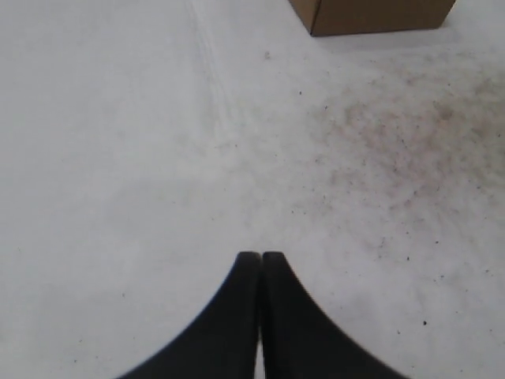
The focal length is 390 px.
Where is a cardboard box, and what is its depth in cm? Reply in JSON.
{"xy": [325, 17], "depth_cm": 36.7}
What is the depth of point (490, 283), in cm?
23.0
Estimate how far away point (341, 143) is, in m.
0.29
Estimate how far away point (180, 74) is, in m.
0.32
